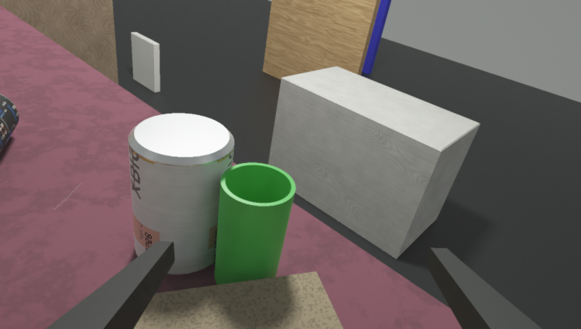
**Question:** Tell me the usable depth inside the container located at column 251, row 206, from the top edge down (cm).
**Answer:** 8.7

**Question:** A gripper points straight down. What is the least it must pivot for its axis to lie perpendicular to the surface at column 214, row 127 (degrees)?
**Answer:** 0

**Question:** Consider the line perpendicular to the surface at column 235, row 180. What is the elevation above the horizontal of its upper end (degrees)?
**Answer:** 0

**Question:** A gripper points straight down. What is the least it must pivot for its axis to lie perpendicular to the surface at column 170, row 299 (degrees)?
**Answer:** 0

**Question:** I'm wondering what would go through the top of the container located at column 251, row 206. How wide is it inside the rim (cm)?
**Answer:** 4.7

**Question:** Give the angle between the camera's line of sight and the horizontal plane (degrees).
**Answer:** 31

